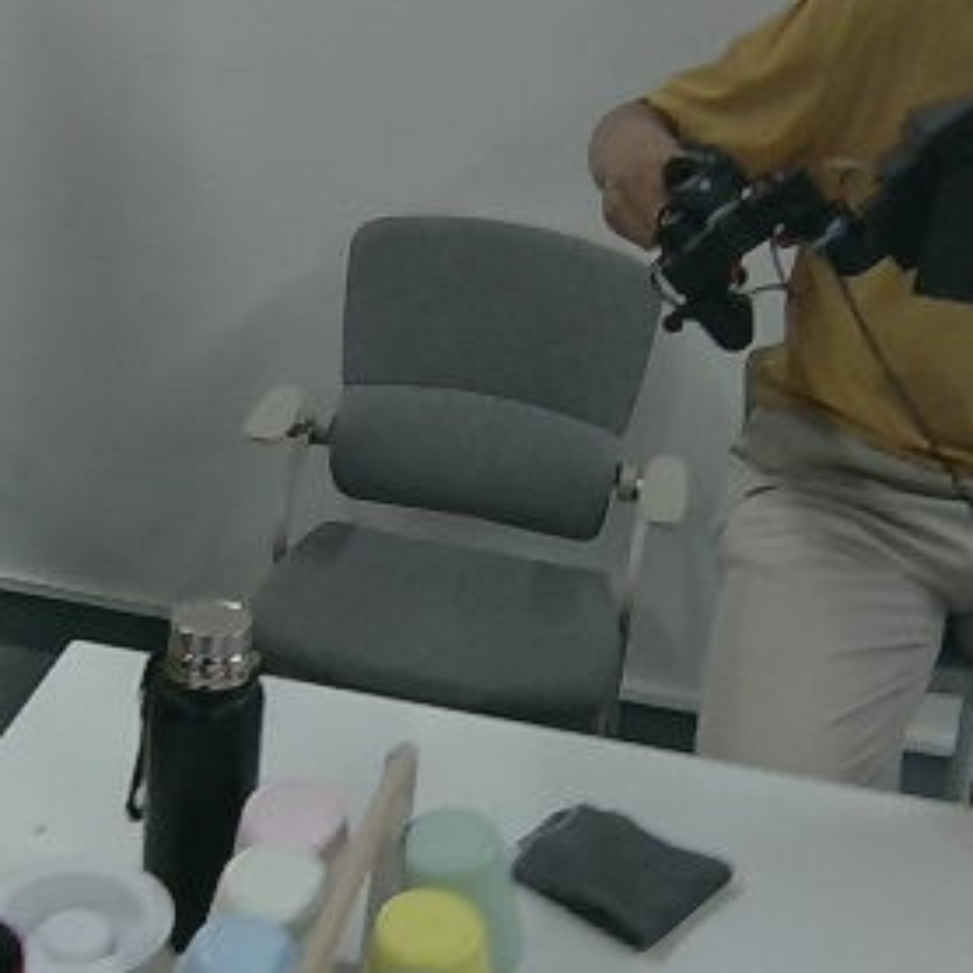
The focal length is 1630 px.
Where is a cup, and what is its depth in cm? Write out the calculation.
Location: (453, 848)
Edges: (416, 818), (519, 928)
Span in the image = √((519 − 416)² + (928 − 818)²) = 151 px
Physical span ≈ 8.7 cm
Depth = focal length × physical span / span in the image = 1630 × 8.7 / 151 = 93.9 cm
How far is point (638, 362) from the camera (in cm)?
227.7
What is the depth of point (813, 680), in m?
1.437
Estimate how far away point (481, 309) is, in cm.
229.2
